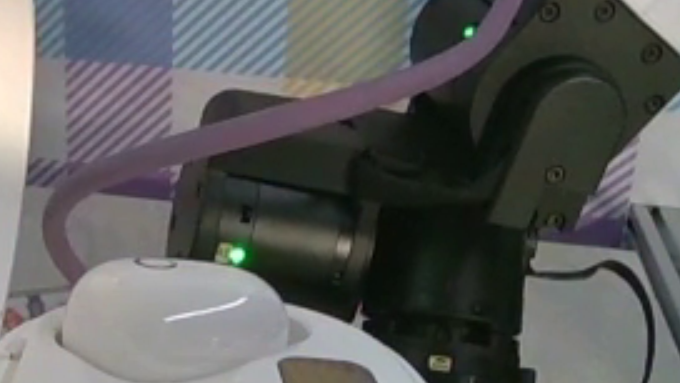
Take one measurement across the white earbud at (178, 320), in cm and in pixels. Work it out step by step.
Real span ≈ 1.9 cm
Edges: (66, 320), (286, 320)
Span in the image = 286 - 66 = 220 px
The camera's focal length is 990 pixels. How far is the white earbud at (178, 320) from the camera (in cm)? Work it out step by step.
Distance from the camera = focal length × real span / span in the image = 990 × 1.9 / 220 = 8.6 cm
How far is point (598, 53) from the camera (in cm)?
29.6
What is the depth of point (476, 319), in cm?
32.5
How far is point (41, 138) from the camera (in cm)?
81.5
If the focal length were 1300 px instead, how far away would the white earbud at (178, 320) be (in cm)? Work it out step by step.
Distance from the camera = focal length × real span / span in the image = 1300 × 1.9 / 220 = 11.2 cm
